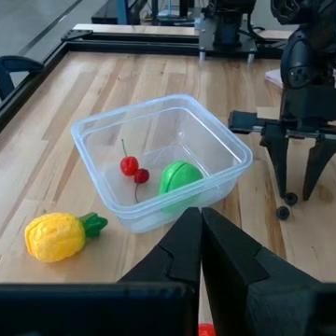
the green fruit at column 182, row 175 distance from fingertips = 9.1 inches
